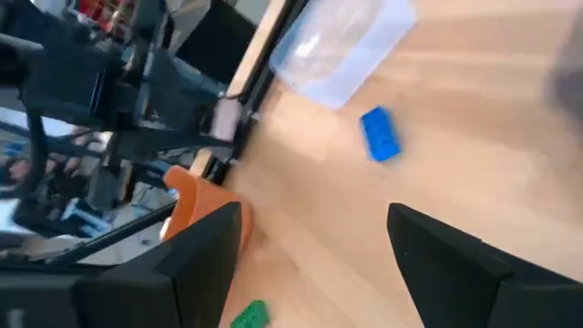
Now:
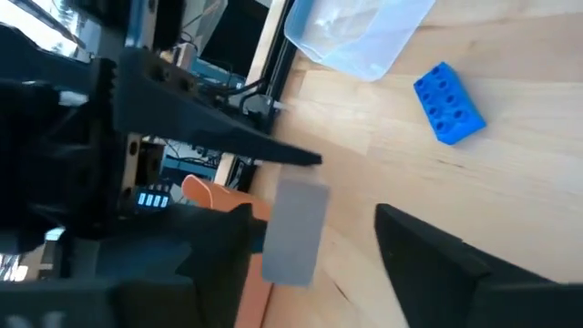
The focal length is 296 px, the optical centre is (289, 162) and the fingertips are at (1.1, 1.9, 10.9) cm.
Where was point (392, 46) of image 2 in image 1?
[348, 87]
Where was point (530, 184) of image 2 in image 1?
[422, 192]
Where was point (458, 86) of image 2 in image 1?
[386, 123]
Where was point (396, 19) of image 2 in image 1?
[354, 68]
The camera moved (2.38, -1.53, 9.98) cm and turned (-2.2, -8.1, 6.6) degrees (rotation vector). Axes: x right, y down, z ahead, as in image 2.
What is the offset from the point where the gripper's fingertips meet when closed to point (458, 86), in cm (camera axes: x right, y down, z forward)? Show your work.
Match in image 1: (386, 123)
Lens distortion: small
Corrected for the turn = (386, 123) rotated by (2.2, 8.1, -6.6) degrees = (429, 95)
Shift in x = 429 - 458 = -29 px
Pixels from centre = 429 - 289 = 140 px
Depth = (focal length * move right - pixels from centre * move ahead) / shift = (296 * 2.38 - 140 * 9.98) / (-29) = (704.48 - 1397.2) / (-29) = -692.72 / (-29) = 23.9 cm
Right of the camera ~ 13.7 cm
Down from the camera ~ -6.3 cm
Offset = (right, down, depth) - fingertips = (13.7, -6.3, 23.9) - (1.1, 1.9, 10.9) = (12.6, -8.2, 13.0) cm
Between the fingers? no
